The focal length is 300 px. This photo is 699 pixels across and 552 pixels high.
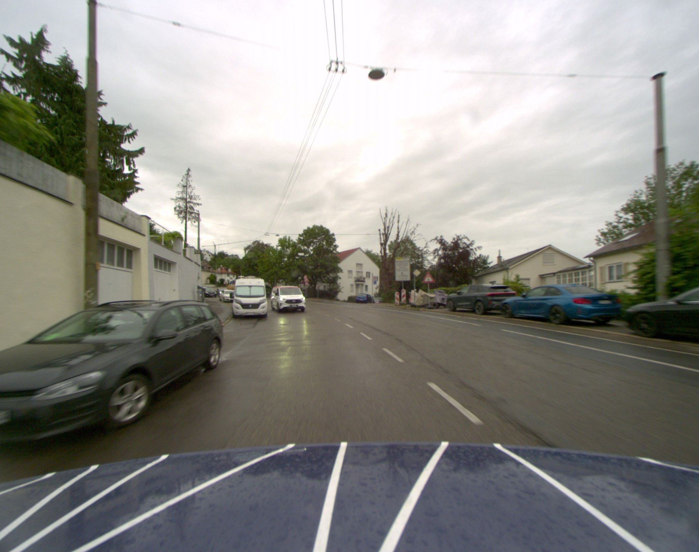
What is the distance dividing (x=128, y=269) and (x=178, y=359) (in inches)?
335

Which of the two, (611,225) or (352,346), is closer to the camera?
(352,346)

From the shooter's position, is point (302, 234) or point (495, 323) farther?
point (302, 234)

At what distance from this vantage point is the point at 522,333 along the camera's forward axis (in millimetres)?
10381

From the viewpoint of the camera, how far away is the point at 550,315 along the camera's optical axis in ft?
34.8

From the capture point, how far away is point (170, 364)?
14.3ft

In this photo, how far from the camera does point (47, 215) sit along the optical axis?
277 inches

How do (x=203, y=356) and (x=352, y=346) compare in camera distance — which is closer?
(x=203, y=356)

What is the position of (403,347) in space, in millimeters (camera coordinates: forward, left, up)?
(8365, -1507, -2022)

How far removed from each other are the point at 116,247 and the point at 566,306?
49.8 feet

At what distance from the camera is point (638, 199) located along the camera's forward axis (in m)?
32.4

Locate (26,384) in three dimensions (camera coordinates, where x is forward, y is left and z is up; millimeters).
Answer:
(2965, 3345, -1119)

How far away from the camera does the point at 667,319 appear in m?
7.04

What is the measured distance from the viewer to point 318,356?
7542 millimetres

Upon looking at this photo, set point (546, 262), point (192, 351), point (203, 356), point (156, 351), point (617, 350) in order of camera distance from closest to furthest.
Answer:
point (156, 351) < point (192, 351) < point (203, 356) < point (617, 350) < point (546, 262)

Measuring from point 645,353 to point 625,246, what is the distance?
22.3m

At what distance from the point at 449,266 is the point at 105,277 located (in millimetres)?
42974

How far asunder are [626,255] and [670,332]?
21.2 metres

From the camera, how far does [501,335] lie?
982cm

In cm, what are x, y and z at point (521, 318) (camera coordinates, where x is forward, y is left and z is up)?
(1217, -696, -173)

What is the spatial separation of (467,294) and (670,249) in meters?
7.78

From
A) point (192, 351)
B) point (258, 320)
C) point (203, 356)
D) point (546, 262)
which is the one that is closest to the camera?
point (192, 351)

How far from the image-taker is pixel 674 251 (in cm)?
1066
